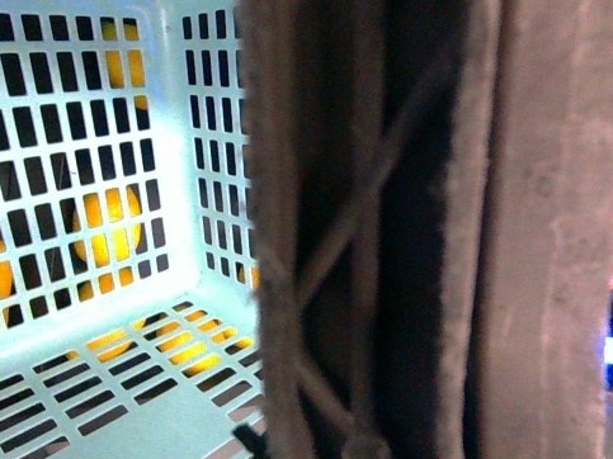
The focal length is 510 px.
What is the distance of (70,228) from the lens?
0.318 meters

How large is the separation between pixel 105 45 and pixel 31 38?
1.53 inches

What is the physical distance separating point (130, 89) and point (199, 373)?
0.177 meters

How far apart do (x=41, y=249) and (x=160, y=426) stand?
0.419 feet

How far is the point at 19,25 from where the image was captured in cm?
27.1

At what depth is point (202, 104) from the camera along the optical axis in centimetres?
32.4

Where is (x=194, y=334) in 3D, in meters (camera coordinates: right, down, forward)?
(-0.072, 0.068, 0.334)

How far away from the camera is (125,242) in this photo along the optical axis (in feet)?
1.126

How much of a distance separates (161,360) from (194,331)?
0.030 meters

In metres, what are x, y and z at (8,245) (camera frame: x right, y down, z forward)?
(-0.167, 0.009, 0.296)

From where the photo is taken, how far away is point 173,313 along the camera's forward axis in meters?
0.354

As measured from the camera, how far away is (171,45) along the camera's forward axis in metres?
0.318

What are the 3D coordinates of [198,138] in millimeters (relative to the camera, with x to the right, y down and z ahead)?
(-70, -59, 336)

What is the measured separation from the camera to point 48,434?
0.859 feet

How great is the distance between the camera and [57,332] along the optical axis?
325mm

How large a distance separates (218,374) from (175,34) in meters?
0.206

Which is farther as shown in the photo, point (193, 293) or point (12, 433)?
point (193, 293)

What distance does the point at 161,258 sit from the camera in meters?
0.362

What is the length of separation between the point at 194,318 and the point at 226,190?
0.090m
